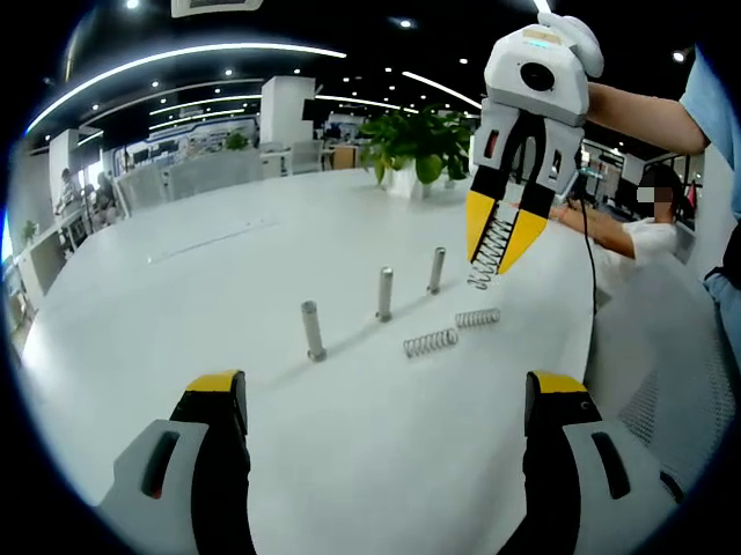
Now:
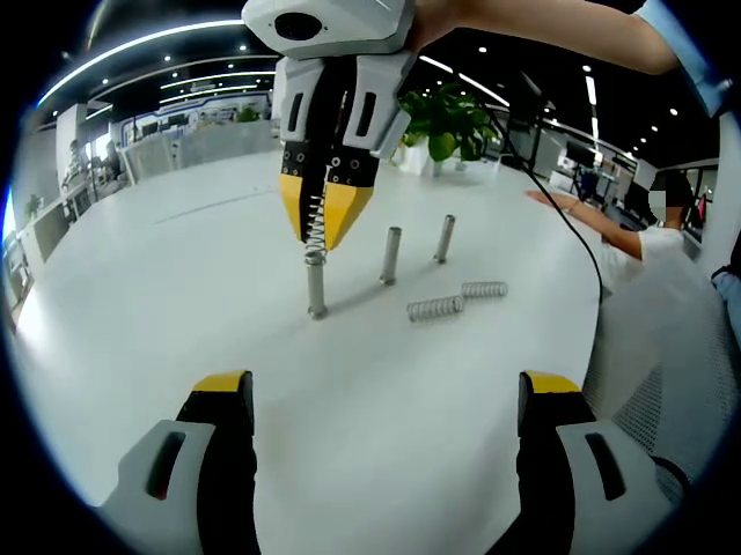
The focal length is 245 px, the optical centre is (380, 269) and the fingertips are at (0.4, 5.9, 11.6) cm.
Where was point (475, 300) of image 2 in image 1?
[468, 328]
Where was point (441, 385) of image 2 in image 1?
[439, 416]
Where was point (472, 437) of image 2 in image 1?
[473, 457]
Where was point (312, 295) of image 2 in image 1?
[310, 340]
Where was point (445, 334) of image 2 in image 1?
[441, 367]
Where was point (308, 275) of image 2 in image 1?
[304, 322]
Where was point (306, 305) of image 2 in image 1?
[305, 349]
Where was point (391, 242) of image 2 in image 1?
[384, 282]
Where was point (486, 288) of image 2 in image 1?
[479, 316]
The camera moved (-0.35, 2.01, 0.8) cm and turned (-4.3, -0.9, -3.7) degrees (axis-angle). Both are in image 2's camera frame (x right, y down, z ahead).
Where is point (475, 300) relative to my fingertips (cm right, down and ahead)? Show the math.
Match in image 1: (468, 328)
Lens distortion: too large to triangulate
Depth ≈ 24.3 cm
Right of the camera ≈ 10.0 cm
Down from the camera ≈ 3.2 cm
From the fingertips = (right, down, depth) - fingertips = (10.0, 3.2, 24.3) - (0.4, 5.9, 11.6) = (9.6, -2.7, 12.7) cm
Would the fingertips close on that exact spot? no
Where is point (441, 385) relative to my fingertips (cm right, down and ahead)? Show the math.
Match in image 1: (439, 416)
Lens distortion: too large to triangulate
Depth ≈ 15.9 cm
Right of the camera ≈ 4.4 cm
Down from the camera ≈ 8.4 cm
From the fingertips = (right, down, depth) - fingertips = (4.4, 8.4, 15.9) - (0.4, 5.9, 11.6) = (4.0, 2.5, 4.3) cm
Would the fingertips close on that exact spot? no
